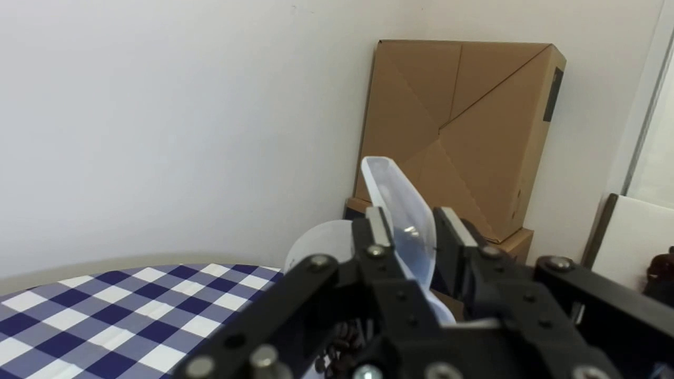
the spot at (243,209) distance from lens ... 96.4 cm
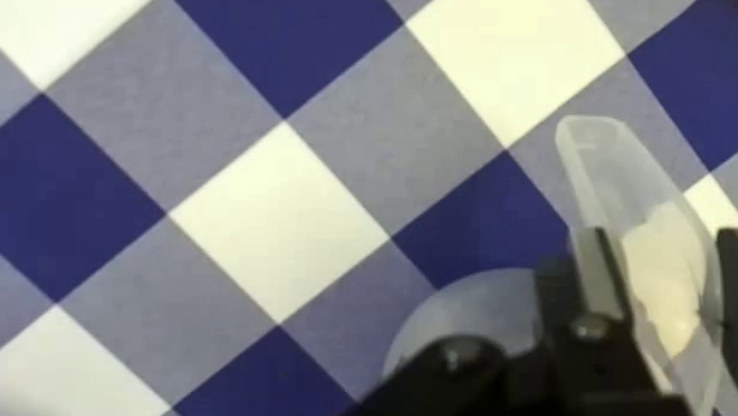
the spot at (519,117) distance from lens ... 23.7 cm
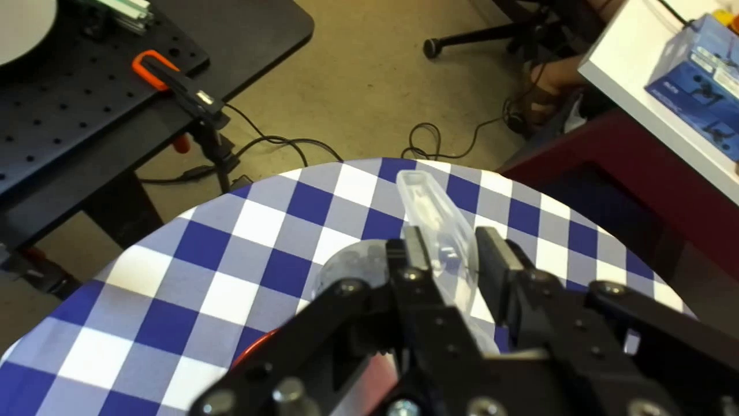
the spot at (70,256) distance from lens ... 103.7 cm
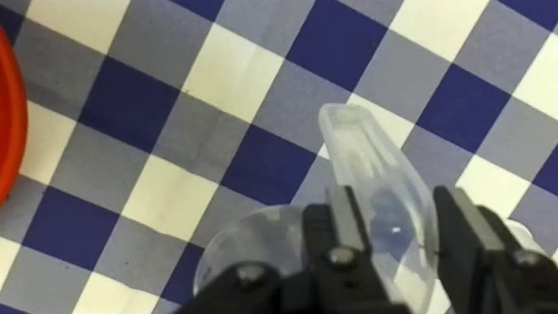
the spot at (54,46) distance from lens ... 32.2 cm
